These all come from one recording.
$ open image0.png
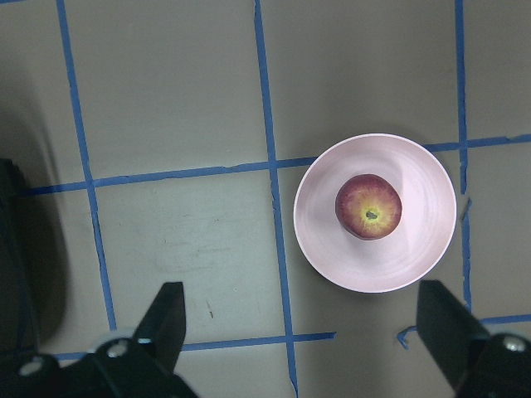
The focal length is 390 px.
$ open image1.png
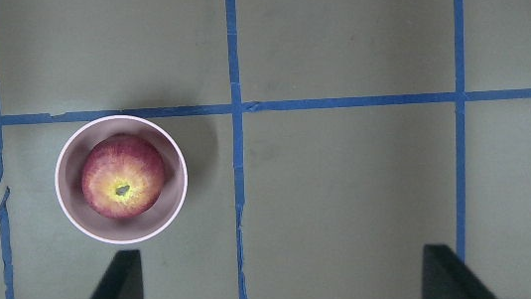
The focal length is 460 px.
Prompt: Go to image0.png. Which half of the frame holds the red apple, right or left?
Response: right

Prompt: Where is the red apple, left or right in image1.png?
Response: left

